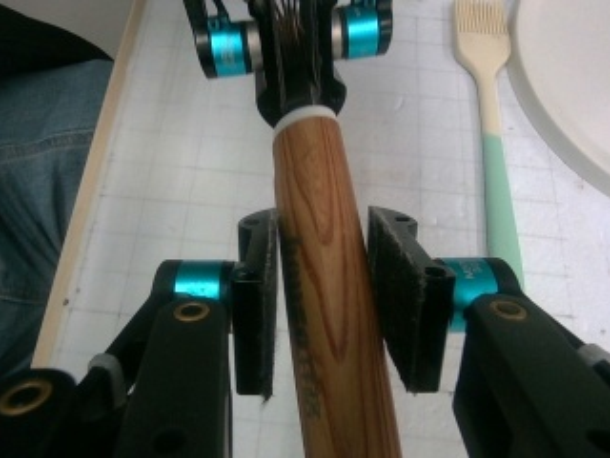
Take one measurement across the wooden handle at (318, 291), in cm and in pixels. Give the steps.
Real size ≈ 1.7 cm
Edge pixels: (287, 297), (368, 283)
Size in the image = √((368 - 287)² + (297 - 283)²) = 82 px
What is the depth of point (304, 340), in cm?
8.1
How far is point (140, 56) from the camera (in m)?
0.243
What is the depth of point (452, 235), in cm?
20.7
